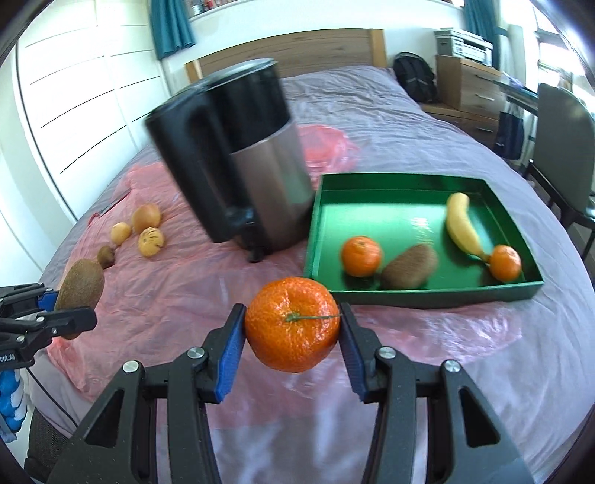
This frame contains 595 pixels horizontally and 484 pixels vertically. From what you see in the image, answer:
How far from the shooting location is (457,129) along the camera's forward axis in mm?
565

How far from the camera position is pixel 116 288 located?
0.306 meters

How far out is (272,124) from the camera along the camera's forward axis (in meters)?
0.205

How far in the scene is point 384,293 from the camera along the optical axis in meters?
0.190

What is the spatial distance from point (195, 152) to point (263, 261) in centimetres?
16.5

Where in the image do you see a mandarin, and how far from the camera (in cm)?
(292, 324), 9.7 cm

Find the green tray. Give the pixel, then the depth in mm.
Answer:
(409, 298), 186 mm

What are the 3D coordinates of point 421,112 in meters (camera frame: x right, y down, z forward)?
(0.543, -0.566, 0.712)

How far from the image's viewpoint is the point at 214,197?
0.622ft

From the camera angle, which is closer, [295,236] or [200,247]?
[295,236]

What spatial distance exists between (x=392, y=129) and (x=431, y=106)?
1.089 meters

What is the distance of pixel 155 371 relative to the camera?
0.222ft

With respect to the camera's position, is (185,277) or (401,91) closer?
(185,277)

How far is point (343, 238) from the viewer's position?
288mm

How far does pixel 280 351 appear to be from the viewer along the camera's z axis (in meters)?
0.092

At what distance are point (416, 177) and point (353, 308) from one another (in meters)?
0.245

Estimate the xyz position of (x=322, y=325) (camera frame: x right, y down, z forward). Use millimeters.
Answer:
(14, 33, 96)

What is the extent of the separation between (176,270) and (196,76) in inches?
73.20

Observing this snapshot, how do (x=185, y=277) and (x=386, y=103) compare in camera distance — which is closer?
(x=185, y=277)
